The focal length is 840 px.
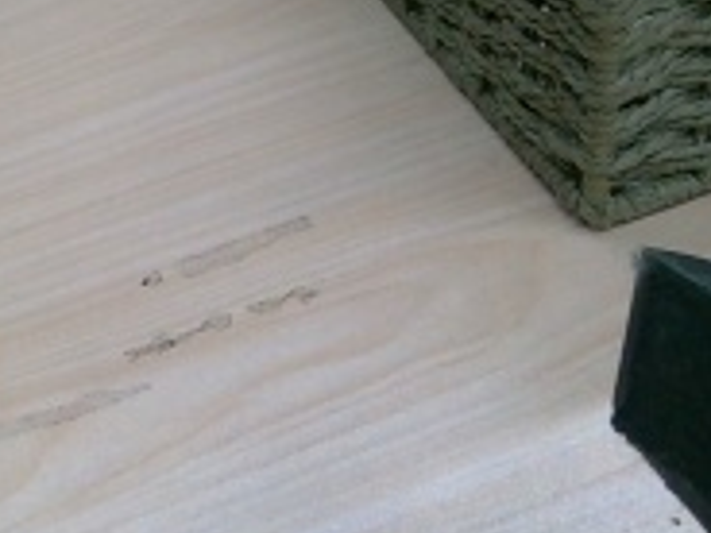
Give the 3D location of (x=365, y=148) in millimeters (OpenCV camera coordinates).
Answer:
(2, -37, 263)

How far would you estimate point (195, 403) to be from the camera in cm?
20.5

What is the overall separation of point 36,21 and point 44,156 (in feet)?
0.34

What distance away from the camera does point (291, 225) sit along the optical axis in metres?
0.24

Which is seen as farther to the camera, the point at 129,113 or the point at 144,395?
the point at 129,113

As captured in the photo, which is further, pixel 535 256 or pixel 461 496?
pixel 535 256

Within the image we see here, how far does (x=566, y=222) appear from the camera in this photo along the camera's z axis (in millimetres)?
230

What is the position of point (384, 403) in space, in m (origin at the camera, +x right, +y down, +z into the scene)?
(0.006, 0.032, 0.199)

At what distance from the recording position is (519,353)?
0.20m

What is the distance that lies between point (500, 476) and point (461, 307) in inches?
1.84

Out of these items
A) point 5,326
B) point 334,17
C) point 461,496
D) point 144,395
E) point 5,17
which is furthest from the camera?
point 5,17

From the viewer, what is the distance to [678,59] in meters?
0.20

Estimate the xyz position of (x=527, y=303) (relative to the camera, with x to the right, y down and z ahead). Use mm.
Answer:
(41, 9, 214)

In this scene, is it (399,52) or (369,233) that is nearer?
(369,233)

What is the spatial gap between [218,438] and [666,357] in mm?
123

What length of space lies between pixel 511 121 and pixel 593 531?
11.5 cm

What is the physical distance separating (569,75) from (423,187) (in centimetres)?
5.7

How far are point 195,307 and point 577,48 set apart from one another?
0.12 metres

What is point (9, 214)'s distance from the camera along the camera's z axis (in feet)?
0.87

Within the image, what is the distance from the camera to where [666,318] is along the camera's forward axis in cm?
9.9

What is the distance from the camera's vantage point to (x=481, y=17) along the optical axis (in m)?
0.24

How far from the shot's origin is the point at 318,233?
24.0 cm

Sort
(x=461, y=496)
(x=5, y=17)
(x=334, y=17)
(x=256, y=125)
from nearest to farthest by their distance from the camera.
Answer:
(x=461, y=496), (x=256, y=125), (x=334, y=17), (x=5, y=17)
